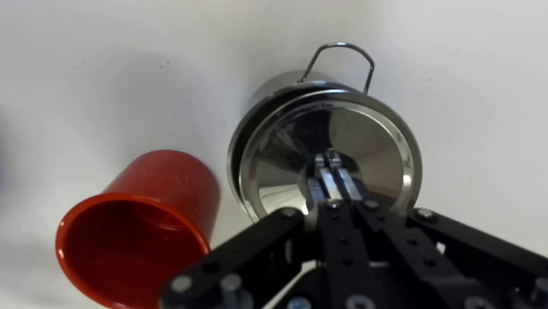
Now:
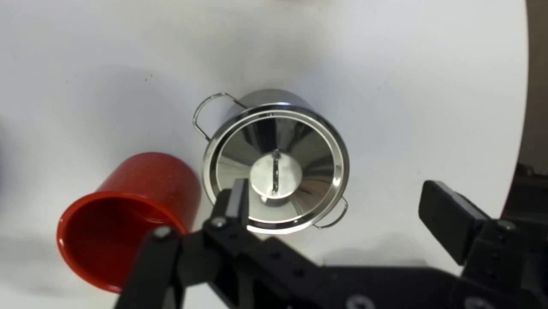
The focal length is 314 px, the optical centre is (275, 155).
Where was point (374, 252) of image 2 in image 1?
hidden
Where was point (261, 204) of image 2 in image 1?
hidden
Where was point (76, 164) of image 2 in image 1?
[83, 162]
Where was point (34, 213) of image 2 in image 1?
[37, 215]
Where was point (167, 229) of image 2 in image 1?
on the gripper
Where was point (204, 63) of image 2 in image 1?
[229, 49]
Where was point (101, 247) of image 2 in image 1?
[106, 257]
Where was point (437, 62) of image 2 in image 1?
[503, 50]
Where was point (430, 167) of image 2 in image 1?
[487, 175]
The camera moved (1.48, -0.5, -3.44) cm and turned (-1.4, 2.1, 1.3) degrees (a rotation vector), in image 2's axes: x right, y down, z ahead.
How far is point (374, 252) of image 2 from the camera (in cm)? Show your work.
Same point in image 1: hidden, so can't triangulate
Estimated depth ≈ 32.4 cm
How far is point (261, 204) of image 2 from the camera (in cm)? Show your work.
Same point in image 1: hidden, so can't triangulate
Estimated depth ≈ 22.0 cm
